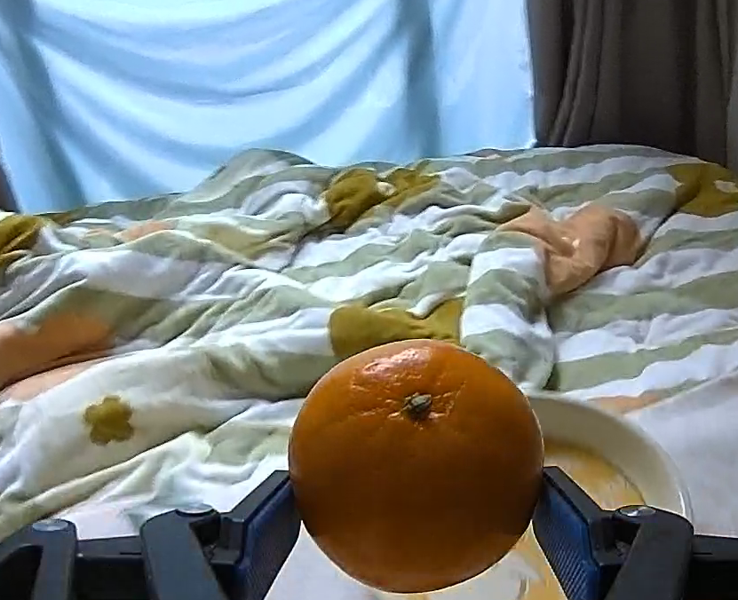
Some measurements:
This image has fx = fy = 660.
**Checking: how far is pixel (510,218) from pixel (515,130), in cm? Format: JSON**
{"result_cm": 63.4}

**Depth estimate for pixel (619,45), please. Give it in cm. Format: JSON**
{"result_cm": 130.9}

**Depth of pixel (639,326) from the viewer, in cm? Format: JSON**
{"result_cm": 83.3}

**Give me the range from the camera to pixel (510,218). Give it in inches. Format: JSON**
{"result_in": 41.2}

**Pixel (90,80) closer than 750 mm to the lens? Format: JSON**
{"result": false}

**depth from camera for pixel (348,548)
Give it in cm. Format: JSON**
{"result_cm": 12.3}

